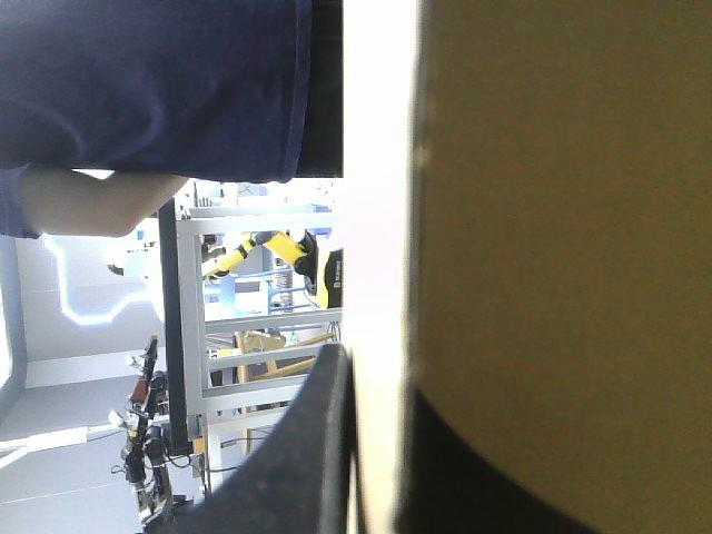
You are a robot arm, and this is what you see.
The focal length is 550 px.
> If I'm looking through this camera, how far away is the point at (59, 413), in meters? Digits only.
4.63
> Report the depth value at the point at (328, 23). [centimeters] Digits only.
75
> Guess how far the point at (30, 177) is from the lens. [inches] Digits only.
29
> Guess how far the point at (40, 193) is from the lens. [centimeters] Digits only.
74
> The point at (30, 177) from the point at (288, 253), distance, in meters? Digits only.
3.28
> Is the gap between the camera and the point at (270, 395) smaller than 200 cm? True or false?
False.
